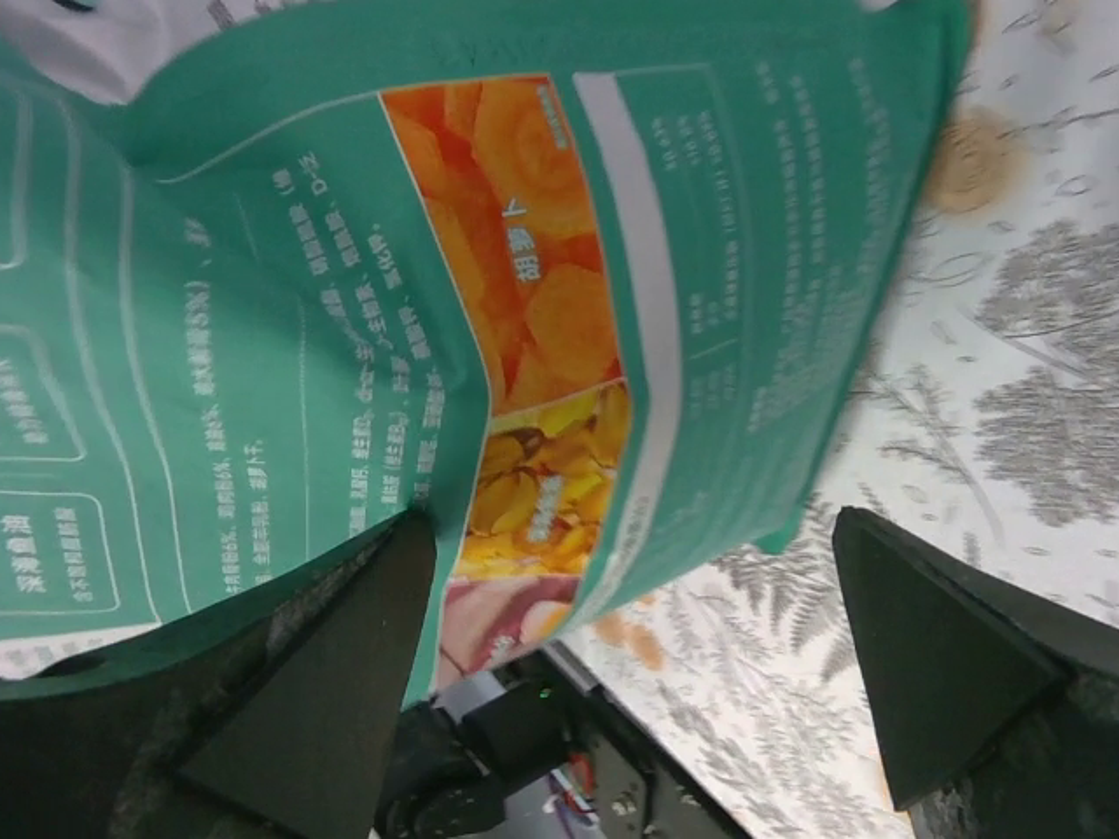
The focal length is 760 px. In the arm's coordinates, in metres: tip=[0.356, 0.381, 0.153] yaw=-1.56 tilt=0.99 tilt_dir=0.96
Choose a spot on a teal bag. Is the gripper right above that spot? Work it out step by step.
Teal bag: pixel (458, 254)
Spot straight below the gripper: (998, 379)
Gap right in the image ≈ -0.016 m
Gap up in the image ≈ 0.052 m
Image right, in the arm's axes = (cos(yaw), sin(yaw)) = (cos(-1.56), sin(-1.56)) = (0.011, -1.000)
Image up, in the arm's axes = (-sin(yaw), cos(yaw)) = (1.000, 0.011)
Move = gap right · image right + gap up · image up = -0.016 · (0.011, -1.000) + 0.052 · (1.000, 0.011) = (0.052, 0.017) m
New position = tip + move = (0.356, 0.381) + (0.052, 0.017) = (0.408, 0.398) m
Length of the move = √(0.052² + 0.017²) = 0.055 m
Lined up (within 0.02 m)? 0.055 ≥ 0.02, so no
